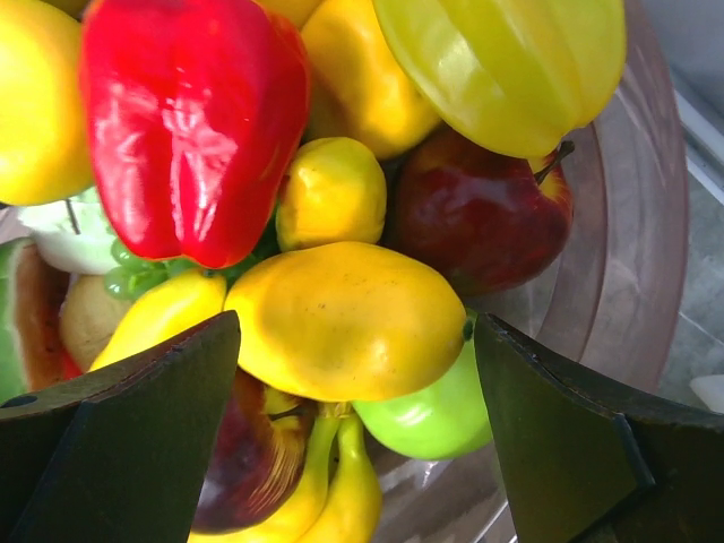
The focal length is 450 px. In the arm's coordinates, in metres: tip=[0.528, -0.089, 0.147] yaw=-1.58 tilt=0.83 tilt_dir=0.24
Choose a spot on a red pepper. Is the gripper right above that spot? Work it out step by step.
Red pepper: at (192, 125)
Going straight down, the gripper lands at: (354, 324)
Error right in the image: about -0.043 m
Error up in the image: about 0.063 m
Image right, in the arm's axes = (cos(yaw), sin(yaw)) = (cos(-1.58), sin(-1.58)) = (-0.009, -1.000)
Image up, in the arm's axes = (-sin(yaw), cos(yaw)) = (1.000, -0.009)
Move = error right * image right + error up * image up = -0.043 * (-0.009, -1.000) + 0.063 * (1.000, -0.009) = (0.063, 0.042) m
Target = tip + move = (0.528, -0.089) + (0.063, 0.042) = (0.591, -0.047) m
Distance to move = sqrt(0.063^2 + 0.042^2) = 0.076 m
Lined up (within 0.02 m)? 0.076 >= 0.02, so no
